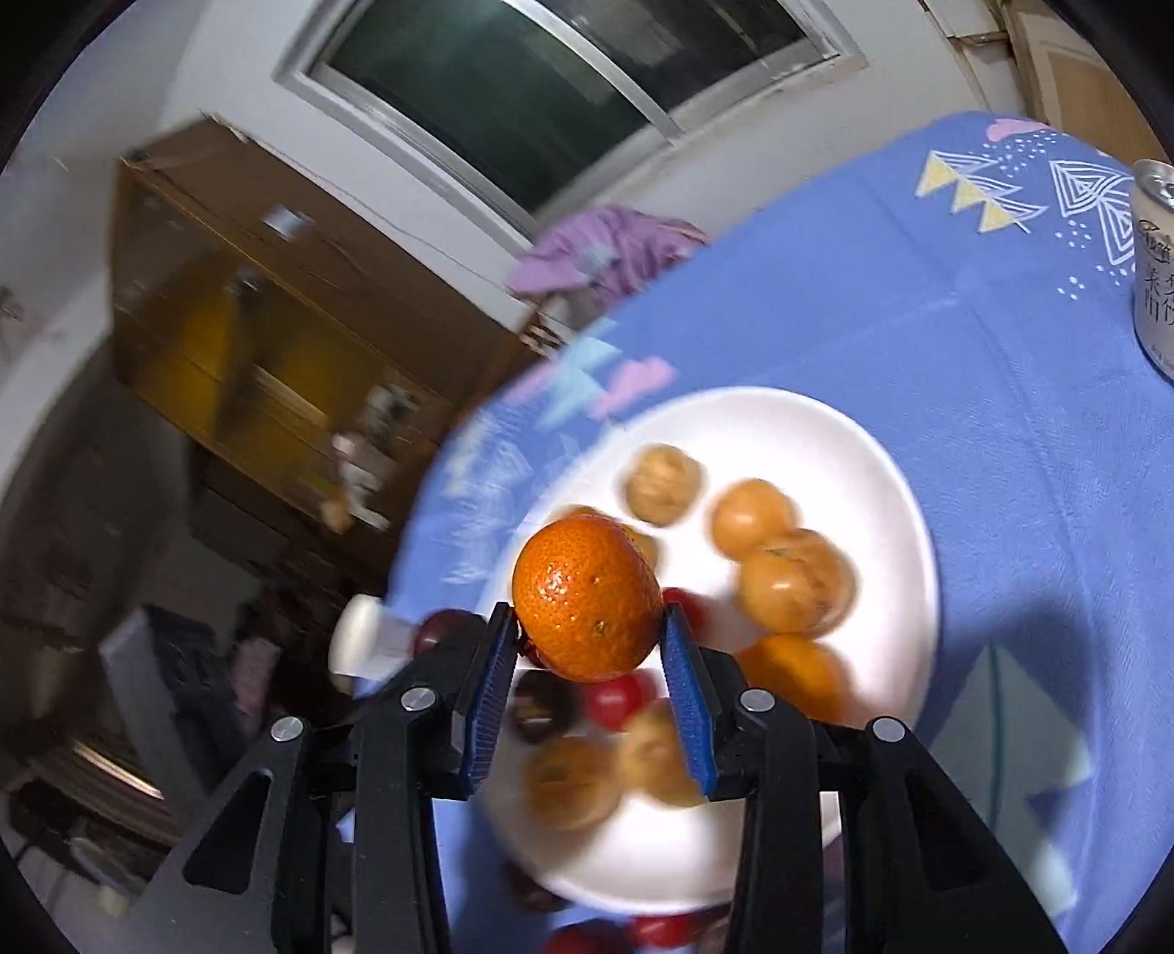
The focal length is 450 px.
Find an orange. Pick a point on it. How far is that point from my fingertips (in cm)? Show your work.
Where the fingertips would meet: pixel (593, 625), depth ≈ 12.9 cm
Orange: pixel (588, 604), depth ≈ 10.3 cm
Ahead = object depth − fingertip depth = 10.3 − 12.9 = -2.6 cm
Right of the fingertips ≈ -0.1 cm
Down from the fingertips ≈ -1.2 cm
Total distance = √(ahead² + right² + down²) = √((-2.6)² + (-0.1)² + (-1.2)²) = 2.9 cm
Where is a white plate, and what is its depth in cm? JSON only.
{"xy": [654, 859], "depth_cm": 14.1}
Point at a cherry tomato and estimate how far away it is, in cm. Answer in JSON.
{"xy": [613, 700], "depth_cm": 18.1}
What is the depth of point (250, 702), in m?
2.14
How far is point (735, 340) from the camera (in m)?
0.30
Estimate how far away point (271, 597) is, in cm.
271.2
